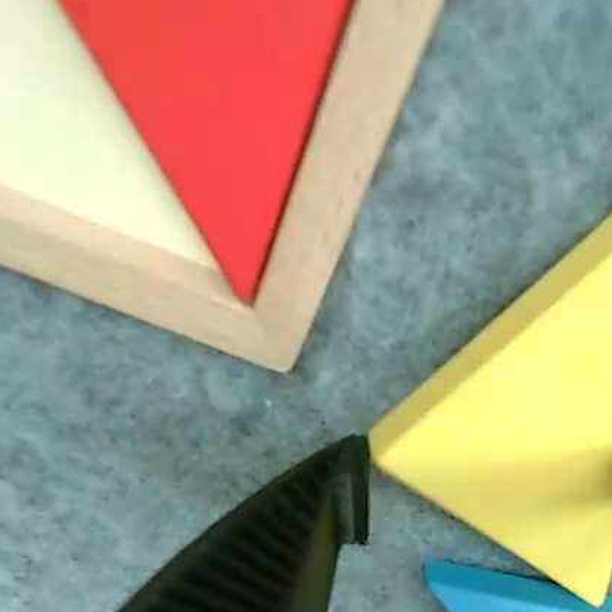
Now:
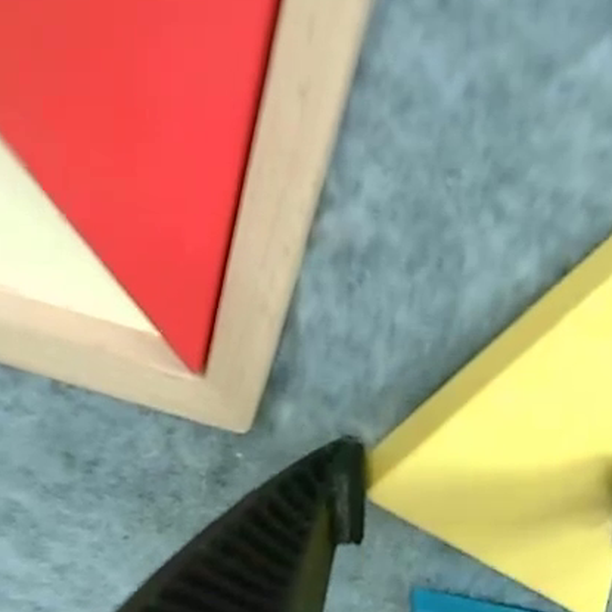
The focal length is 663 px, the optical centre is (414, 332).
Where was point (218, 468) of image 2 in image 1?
[247, 414]
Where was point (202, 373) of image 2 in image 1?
[251, 303]
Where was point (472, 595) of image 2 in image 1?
[485, 564]
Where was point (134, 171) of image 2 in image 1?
[215, 79]
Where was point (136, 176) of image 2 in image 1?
[216, 84]
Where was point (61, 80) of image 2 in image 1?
out of view
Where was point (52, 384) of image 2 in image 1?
[83, 309]
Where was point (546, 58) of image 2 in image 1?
out of view
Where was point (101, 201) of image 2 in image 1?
[175, 108]
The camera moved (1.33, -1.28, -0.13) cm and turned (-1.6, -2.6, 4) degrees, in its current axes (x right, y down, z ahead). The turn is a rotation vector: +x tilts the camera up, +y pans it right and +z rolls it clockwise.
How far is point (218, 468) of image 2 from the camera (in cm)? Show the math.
Same point in image 1: (247, 414)
Lens distortion: small
With the camera's turn undone = (247, 414) rotated by (1.6, 2.6, -4) degrees = (284, 405)
Disparity in x = 284 - 218 = 66 px
Pixels from centre = 284 - 414 = -130 px
Depth = (focal length · move right - pixels from centre · move ahead) / disparity = (663 · 1.33 - (-130) · (-0.13)) / 66 = (881.79 - 16.9) / 66 = 864.89 / 66 = 13.1 cm
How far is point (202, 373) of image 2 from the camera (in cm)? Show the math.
Same point in image 1: (251, 303)
Lens distortion: small
With the camera's turn undone = (251, 303) rotated by (1.6, 2.6, -4) degrees = (280, 295)
Disparity in x = 280 - 202 = 78 px
Pixels from centre = 280 - 414 = -134 px
Depth = (focal length · move right - pixels from centre · move ahead) / disparity = (663 · 1.33 - (-134) · (-0.13)) / 78 = (881.79 - 17.42) / 78 = 864.37 / 78 = 11.1 cm
